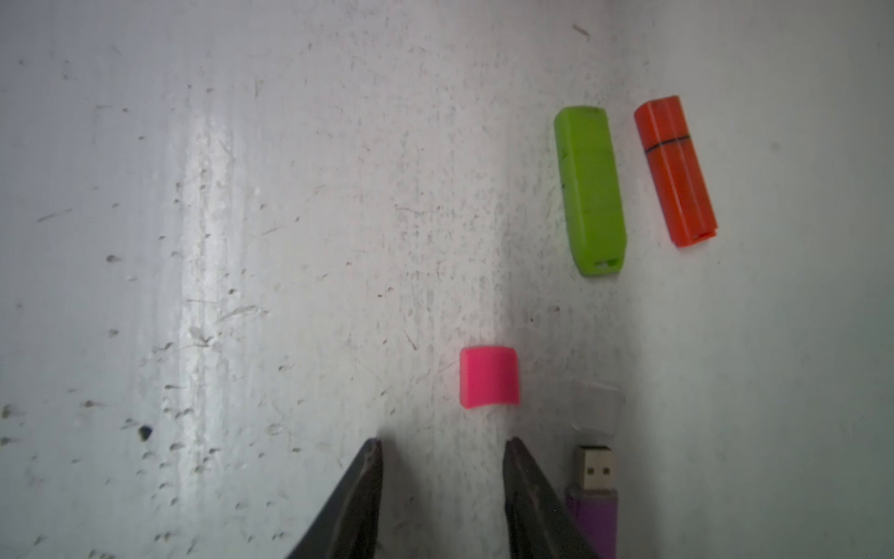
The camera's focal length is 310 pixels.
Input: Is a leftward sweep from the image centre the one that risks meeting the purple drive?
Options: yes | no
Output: no
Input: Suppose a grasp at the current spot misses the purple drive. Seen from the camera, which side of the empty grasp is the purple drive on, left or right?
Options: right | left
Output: right
